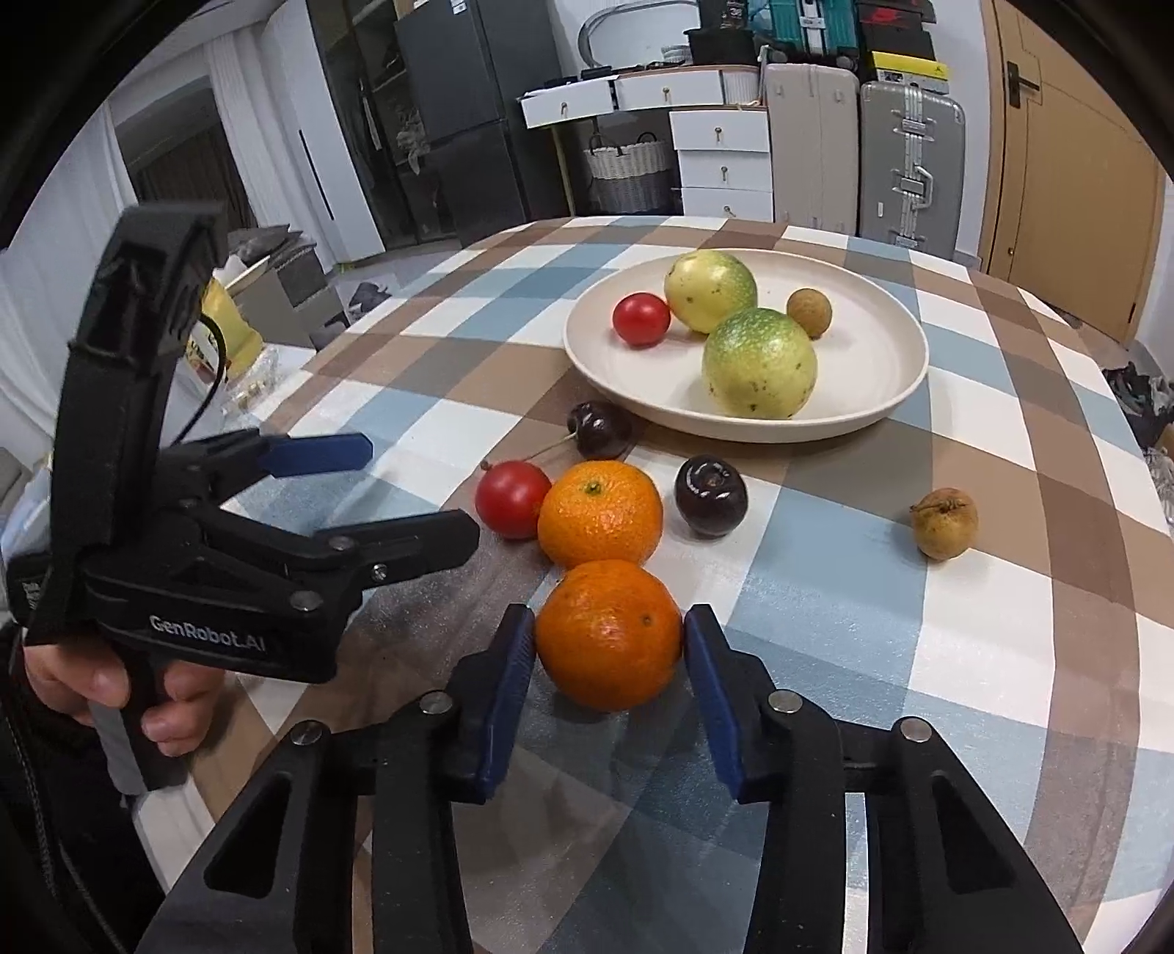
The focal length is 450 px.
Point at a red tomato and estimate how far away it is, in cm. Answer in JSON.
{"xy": [512, 500], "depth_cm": 15.6}
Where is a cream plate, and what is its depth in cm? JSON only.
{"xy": [874, 353], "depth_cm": 21.1}
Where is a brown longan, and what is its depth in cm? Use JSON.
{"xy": [945, 522], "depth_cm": 12.2}
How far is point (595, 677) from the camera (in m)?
0.104
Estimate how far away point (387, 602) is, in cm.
16.5
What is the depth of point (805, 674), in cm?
12.3
